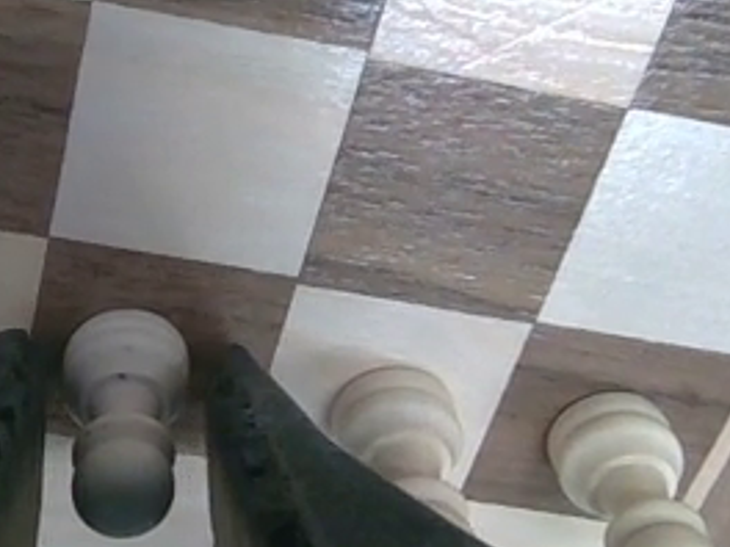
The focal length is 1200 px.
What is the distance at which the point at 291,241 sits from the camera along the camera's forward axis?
0.470 feet

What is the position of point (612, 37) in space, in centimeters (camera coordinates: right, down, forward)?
(2.6, -2.6, 13.6)

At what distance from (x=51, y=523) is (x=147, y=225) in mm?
48

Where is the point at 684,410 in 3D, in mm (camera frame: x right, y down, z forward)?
(40, 18, 167)

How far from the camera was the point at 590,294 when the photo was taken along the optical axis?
15.4cm

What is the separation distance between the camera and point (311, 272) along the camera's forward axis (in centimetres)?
14.6

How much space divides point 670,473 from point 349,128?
0.197 feet

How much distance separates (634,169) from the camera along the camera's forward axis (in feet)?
0.477

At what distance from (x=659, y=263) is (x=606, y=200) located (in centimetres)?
1.2

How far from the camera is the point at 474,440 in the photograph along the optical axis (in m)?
0.164

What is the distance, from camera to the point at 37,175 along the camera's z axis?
13.3cm

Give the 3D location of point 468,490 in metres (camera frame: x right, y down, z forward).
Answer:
(0.013, 0.029, 0.169)

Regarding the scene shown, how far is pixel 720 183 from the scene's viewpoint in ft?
0.486

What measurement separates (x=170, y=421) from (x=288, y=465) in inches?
1.80

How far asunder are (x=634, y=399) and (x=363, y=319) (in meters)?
0.038

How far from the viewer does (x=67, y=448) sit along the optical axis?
15.3cm

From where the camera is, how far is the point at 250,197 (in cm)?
13.9

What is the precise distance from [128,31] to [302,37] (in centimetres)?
1.9
